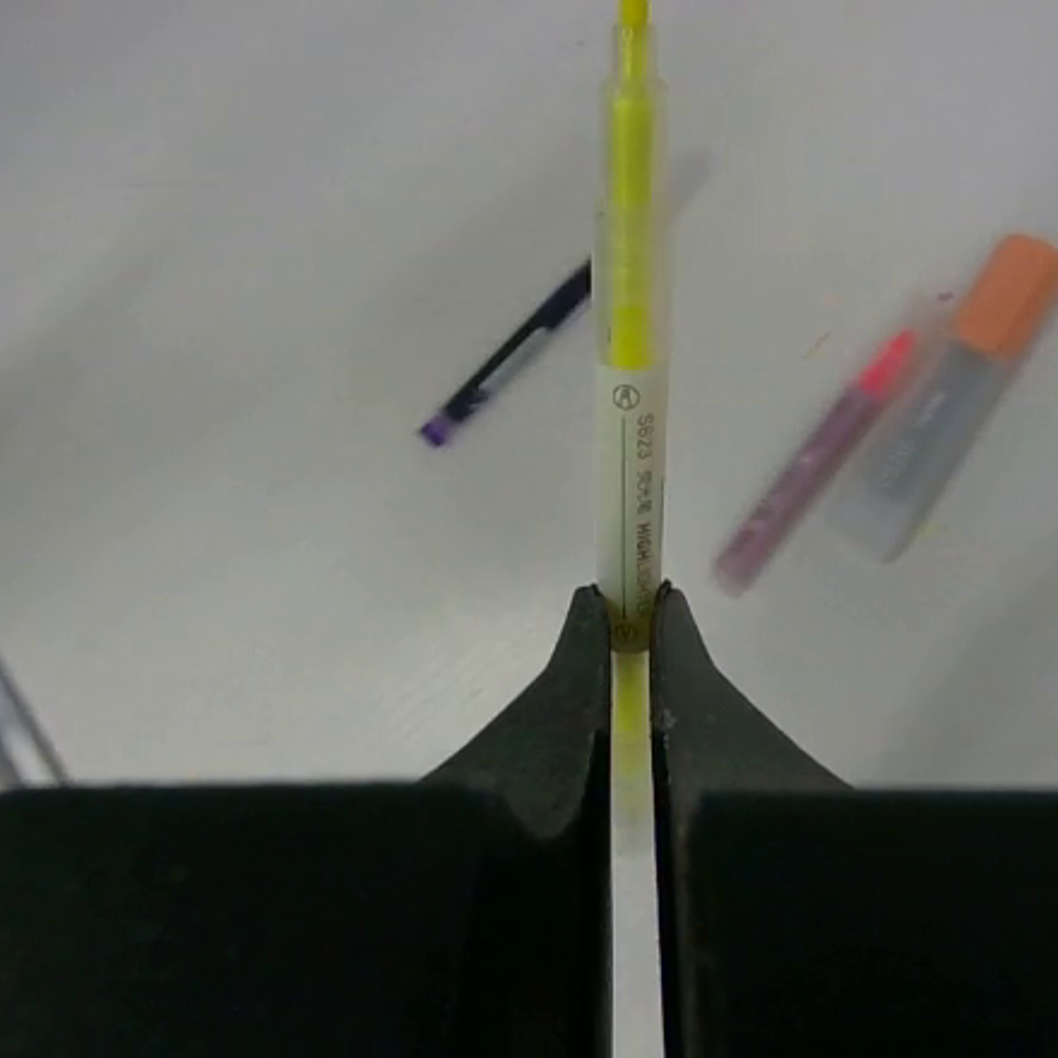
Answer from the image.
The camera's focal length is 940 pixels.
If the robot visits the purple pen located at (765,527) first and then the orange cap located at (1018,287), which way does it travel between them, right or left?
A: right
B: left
A
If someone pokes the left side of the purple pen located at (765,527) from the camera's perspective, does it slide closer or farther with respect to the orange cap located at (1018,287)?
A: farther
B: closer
B
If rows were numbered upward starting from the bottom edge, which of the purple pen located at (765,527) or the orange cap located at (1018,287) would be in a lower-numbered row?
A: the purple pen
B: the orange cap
A
